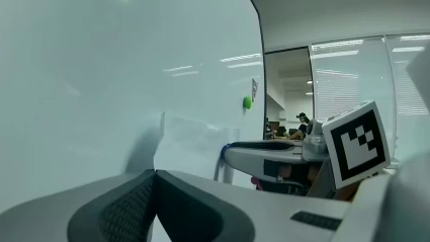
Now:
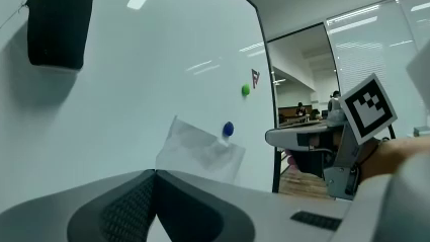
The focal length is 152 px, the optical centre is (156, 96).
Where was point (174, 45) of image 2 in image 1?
[176, 19]
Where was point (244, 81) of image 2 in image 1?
[245, 92]
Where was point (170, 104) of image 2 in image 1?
[157, 114]
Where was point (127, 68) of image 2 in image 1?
[88, 33]
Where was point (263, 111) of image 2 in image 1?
[256, 129]
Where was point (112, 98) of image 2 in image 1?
[42, 90]
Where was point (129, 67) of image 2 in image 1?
[90, 32]
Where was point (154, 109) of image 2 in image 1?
[128, 122]
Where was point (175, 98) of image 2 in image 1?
[166, 105]
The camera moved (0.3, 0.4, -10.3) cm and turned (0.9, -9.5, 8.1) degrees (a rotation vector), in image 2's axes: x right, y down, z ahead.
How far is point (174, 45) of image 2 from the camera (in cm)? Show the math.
In image 1: (176, 19)
Lens distortion: too large to triangulate
Estimated depth ≈ 25.0 cm
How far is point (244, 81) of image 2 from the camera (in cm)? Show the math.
In image 1: (245, 92)
Lens distortion: too large to triangulate
Estimated depth ≈ 36.3 cm
